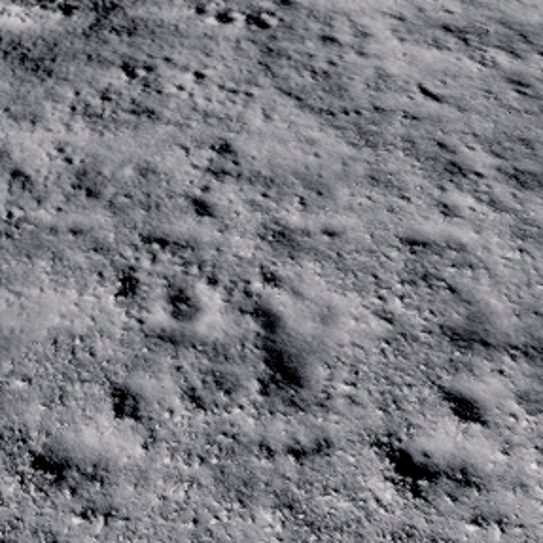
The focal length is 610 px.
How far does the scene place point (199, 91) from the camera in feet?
47.2

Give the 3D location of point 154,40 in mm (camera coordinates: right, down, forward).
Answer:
(-2745, -5720, 16988)

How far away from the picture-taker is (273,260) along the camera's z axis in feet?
31.2

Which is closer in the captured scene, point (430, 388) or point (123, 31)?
point (430, 388)

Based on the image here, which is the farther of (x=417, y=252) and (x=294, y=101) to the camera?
(x=294, y=101)

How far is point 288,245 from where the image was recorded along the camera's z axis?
975 cm

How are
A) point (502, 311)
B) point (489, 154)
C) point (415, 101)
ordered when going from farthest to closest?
1. point (415, 101)
2. point (489, 154)
3. point (502, 311)

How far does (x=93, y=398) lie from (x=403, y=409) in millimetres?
3830

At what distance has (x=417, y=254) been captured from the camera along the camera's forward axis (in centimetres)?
915

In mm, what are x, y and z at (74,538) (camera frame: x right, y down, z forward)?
(-1970, 2769, 6424)

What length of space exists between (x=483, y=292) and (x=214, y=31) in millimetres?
11759

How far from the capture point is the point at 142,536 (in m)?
6.30

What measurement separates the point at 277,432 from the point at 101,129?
8.62 m

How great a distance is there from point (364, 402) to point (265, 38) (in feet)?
39.1

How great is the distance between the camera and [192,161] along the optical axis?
12.1 metres

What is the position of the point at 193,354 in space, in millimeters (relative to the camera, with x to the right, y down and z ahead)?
(-954, 1129, 8201)

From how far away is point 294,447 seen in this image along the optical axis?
682cm

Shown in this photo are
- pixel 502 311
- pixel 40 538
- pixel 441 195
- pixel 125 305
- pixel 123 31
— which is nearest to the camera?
pixel 40 538

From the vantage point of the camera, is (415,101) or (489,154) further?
(415,101)

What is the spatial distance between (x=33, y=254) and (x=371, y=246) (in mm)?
5285

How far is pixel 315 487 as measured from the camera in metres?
6.38

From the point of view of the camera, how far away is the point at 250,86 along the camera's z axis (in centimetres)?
1437

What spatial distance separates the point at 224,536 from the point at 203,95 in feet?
34.1
